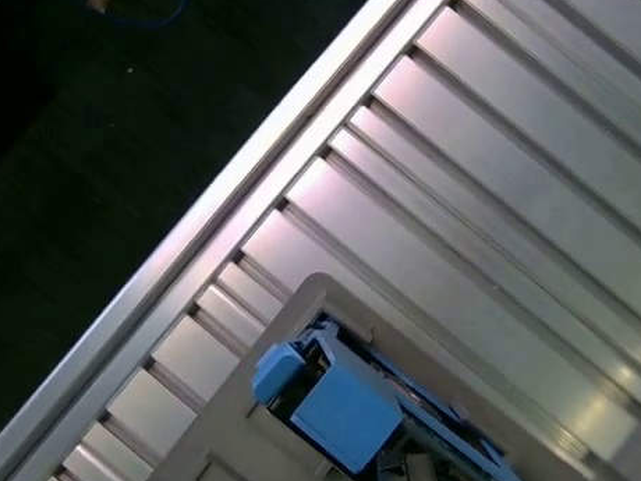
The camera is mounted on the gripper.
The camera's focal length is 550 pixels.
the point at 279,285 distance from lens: 0.324 m
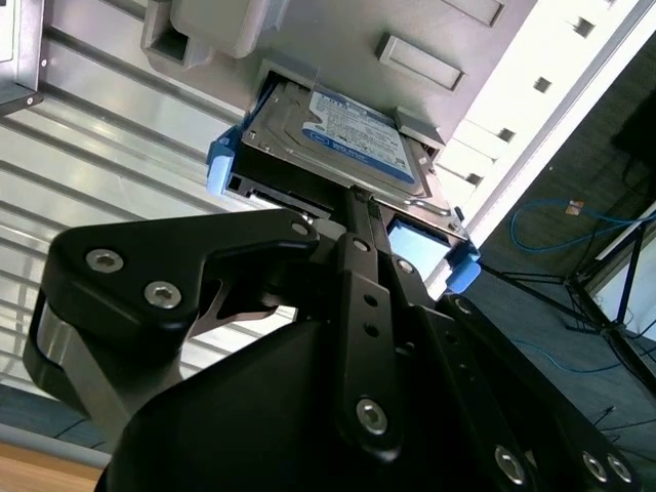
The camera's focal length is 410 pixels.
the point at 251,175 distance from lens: 0.155 m
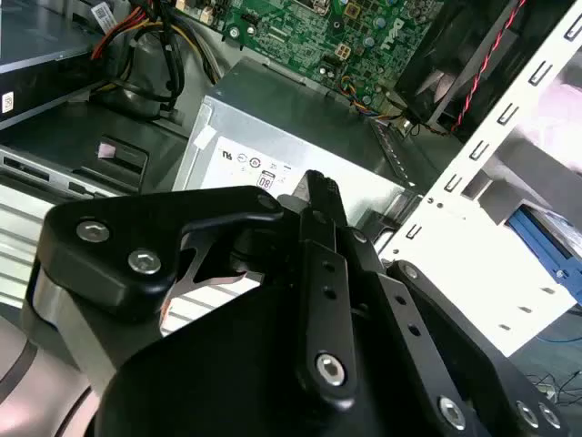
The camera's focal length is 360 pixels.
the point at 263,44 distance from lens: 0.310 m
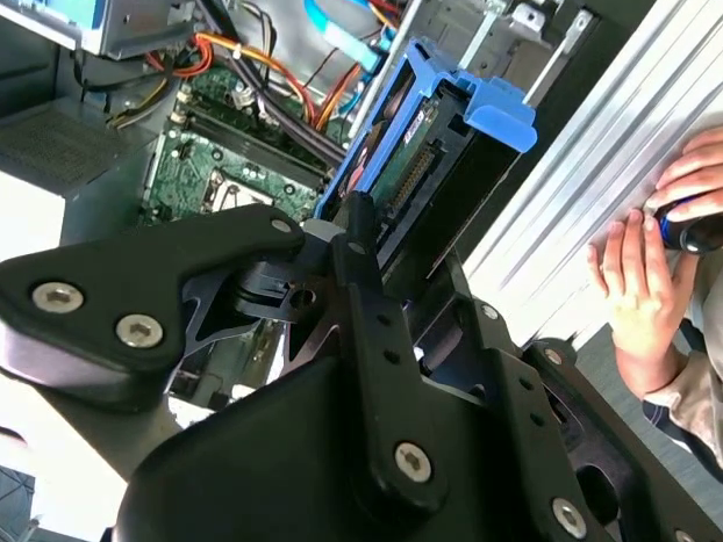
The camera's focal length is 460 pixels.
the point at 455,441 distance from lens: 0.080 m
